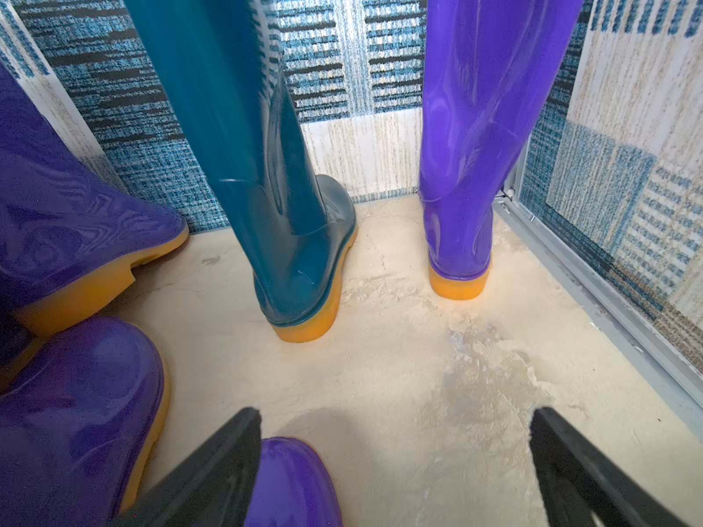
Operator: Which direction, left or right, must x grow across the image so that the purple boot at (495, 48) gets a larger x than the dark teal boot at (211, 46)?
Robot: right
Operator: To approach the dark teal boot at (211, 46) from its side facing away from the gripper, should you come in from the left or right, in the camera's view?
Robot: left
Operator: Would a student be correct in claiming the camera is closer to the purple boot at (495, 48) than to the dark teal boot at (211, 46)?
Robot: no
